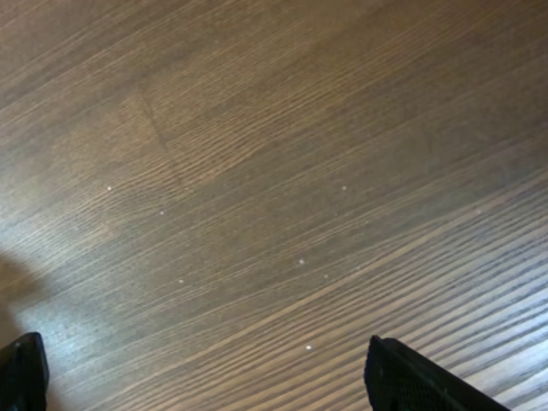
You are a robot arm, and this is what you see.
[INFO] range offset the point at (293,300) behind the point at (411,393): 10.4in
[INFO] the point at (194,376) distance from lens: 13.5in
[INFO] the point at (64,4) camera range: 13.9in
[INFO] the point at (411,393) to the point at (114,406) straight line: 13.2in
